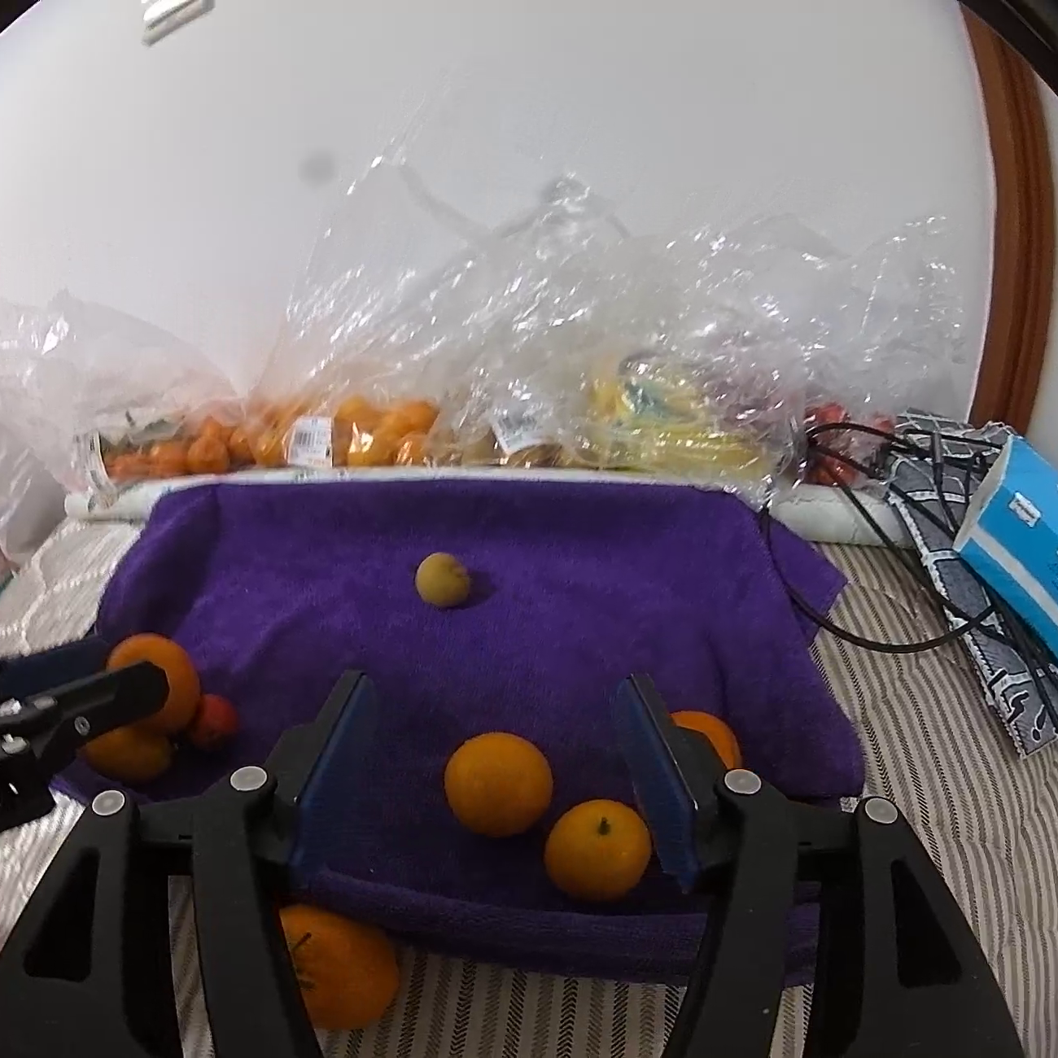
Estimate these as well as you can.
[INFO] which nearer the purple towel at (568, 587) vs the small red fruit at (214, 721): small red fruit
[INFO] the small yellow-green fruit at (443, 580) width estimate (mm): 28
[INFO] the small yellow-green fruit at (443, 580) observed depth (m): 0.232
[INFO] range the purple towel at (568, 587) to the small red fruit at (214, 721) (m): 0.172
